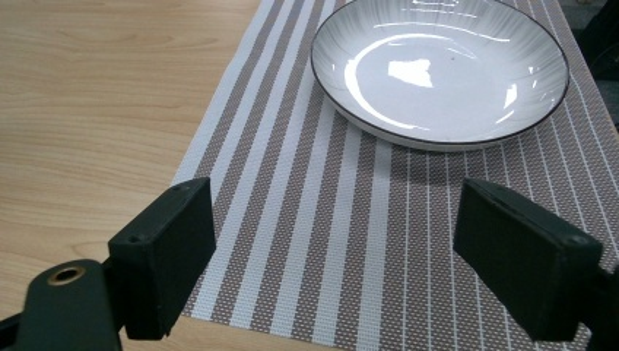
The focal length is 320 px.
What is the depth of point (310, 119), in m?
0.249
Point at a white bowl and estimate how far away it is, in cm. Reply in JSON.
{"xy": [441, 72], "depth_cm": 26.0}
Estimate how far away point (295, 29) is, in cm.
31.6
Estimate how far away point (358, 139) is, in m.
0.235
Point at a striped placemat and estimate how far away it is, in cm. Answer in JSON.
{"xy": [336, 272], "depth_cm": 18.3}
